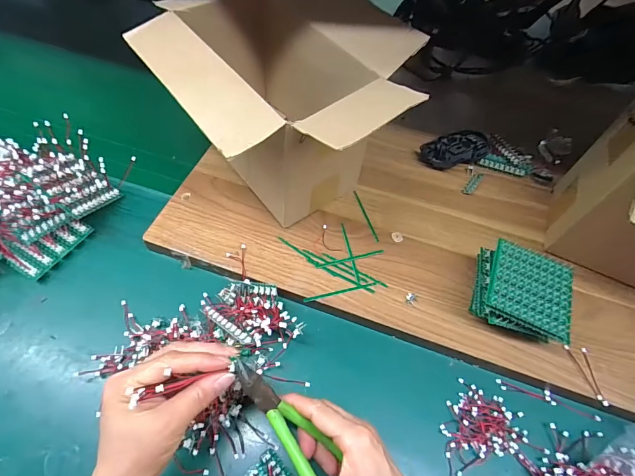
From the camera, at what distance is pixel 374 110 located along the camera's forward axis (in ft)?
1.048

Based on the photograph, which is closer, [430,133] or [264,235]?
[264,235]

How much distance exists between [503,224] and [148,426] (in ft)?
1.472

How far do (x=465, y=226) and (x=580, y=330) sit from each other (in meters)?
0.176

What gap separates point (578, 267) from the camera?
17.99 inches

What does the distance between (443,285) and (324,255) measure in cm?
14.8

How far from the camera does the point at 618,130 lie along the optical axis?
1.332 ft

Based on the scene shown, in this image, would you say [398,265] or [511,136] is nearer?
[398,265]

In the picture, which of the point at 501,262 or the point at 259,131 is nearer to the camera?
the point at 259,131

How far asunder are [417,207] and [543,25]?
65.3cm

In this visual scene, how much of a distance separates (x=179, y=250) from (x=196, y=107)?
6.95 inches

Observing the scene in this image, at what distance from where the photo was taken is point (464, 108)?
2.223 ft

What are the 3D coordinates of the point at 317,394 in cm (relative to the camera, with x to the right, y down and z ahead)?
(0.0, 16.8, 38.7)

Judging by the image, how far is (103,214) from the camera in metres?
0.484

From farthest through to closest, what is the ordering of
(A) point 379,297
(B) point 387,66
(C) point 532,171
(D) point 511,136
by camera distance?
(D) point 511,136
(C) point 532,171
(A) point 379,297
(B) point 387,66

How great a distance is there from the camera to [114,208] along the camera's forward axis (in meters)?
0.490

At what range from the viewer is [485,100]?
2.203 ft

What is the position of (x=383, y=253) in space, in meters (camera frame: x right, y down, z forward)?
(0.082, 0.019, 0.448)

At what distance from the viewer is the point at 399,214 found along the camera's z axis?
0.488 m

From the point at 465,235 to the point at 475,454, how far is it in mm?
249

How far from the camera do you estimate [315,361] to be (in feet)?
1.314

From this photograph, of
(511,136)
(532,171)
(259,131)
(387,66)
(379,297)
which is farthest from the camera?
(511,136)

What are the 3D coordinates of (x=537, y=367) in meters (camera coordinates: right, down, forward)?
(0.234, 0.138, 0.383)
